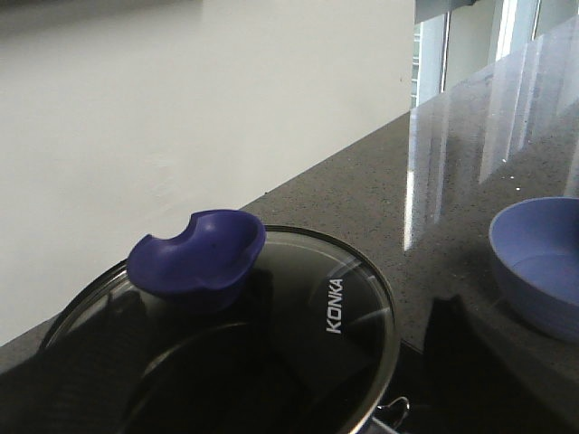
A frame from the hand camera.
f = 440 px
For alignment with the light blue bowl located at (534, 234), is a left correction of the hand required?

No

tcp to the lid along the approach axis, how far
No need to be exact.

Roughly 0.06 m.

From the tips of the fingers, how far forward along the approach axis is the light blue bowl? No need to be exact.

Looks like 0.28 m.

Alignment to the lid, two components please: lateral and vertical. No need to be exact.

Move 0.00 m right and 0.06 m down.

